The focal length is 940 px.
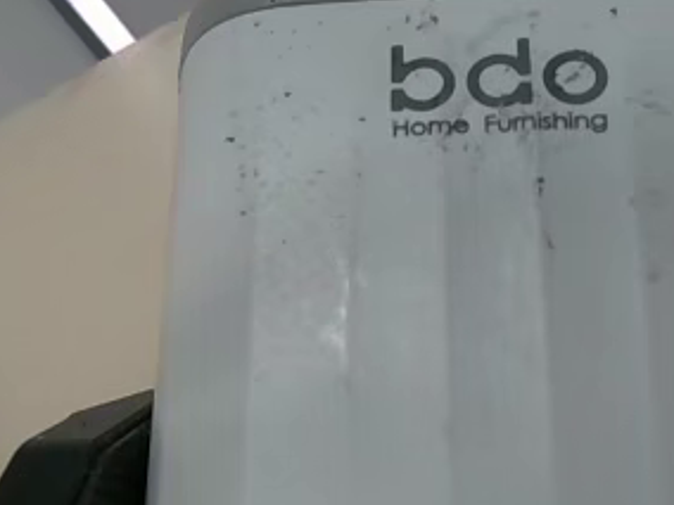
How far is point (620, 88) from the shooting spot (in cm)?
8.1

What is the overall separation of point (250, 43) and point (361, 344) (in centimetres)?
3.4

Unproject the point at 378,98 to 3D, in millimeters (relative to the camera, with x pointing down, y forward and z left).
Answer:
(-14, 85, -4)

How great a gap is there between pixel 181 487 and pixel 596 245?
39 millimetres

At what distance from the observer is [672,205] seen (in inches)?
2.94

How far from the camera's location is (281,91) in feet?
0.289

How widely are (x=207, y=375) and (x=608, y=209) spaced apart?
36mm

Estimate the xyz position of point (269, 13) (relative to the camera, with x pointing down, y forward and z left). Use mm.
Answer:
(-23, 93, 6)

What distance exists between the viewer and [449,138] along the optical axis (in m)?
0.081

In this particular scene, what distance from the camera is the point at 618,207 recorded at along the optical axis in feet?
0.246

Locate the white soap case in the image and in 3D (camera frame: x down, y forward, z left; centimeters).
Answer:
(501, 461), at (1.5, 6.6, -1.2)

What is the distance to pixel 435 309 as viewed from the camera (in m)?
0.073

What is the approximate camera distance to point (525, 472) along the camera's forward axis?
0.066 m

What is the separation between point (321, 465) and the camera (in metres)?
0.070
